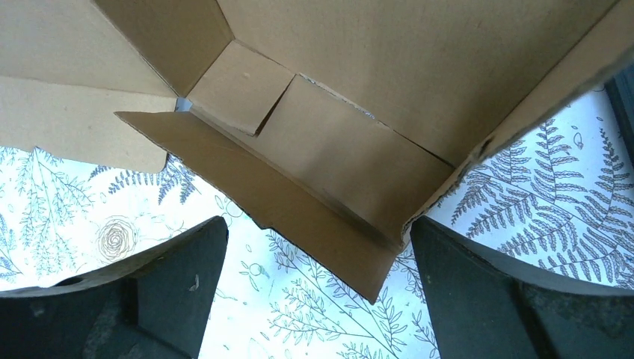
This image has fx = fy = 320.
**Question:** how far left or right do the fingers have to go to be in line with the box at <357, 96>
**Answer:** right 24 millimeters

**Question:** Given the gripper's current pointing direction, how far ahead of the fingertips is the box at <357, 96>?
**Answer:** 85 millimeters

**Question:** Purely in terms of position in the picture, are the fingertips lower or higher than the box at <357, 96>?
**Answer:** lower

